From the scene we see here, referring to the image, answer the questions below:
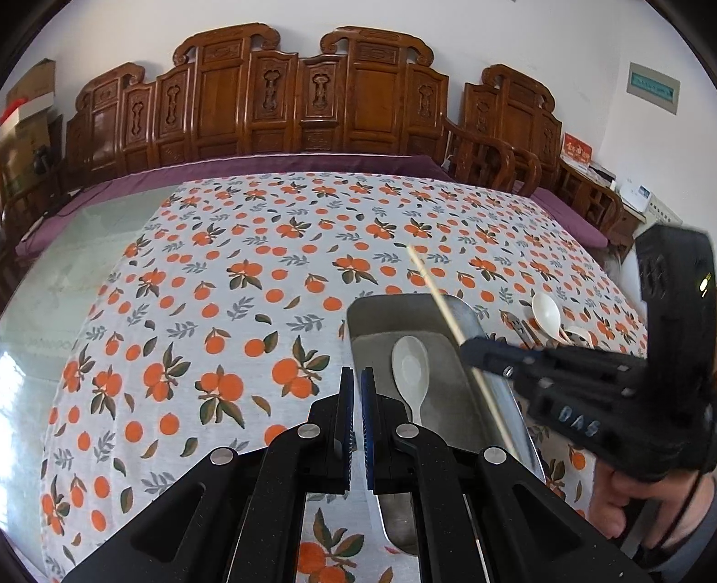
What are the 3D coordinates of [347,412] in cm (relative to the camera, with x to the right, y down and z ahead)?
(-0.4, 4.1, 8.9)

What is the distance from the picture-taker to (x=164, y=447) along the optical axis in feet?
0.552

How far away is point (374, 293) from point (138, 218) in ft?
1.648

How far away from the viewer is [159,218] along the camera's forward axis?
0.430 meters

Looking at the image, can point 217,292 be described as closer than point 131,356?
No

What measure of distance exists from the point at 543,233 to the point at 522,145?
105.5 cm

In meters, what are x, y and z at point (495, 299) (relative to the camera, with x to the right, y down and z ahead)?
(0.188, 0.010, 0.352)

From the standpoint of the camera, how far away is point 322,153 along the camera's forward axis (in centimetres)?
110.8

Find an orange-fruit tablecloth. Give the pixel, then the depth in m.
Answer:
(231, 288), 0.315 m

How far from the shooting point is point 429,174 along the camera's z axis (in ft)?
3.427

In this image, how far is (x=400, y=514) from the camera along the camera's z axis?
0.161 meters

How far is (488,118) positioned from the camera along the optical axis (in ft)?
3.766

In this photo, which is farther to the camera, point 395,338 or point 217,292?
point 217,292

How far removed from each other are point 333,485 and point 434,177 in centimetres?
112.1

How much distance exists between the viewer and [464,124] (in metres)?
1.170

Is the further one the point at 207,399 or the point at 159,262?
the point at 159,262

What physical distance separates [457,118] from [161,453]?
5.285 ft

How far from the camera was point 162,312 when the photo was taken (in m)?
0.273
